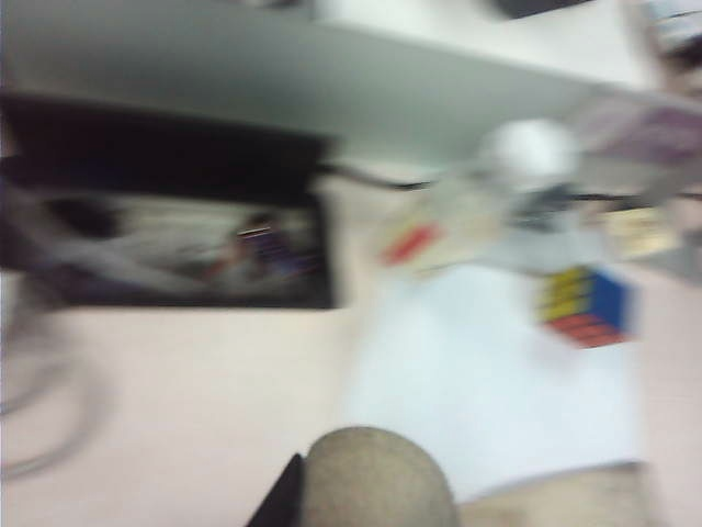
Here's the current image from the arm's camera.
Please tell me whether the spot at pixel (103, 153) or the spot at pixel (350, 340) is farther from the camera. The spot at pixel (350, 340) is further.
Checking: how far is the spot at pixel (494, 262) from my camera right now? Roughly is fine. 51 cm, roughly.
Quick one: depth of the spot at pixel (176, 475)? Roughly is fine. That's 35 cm.
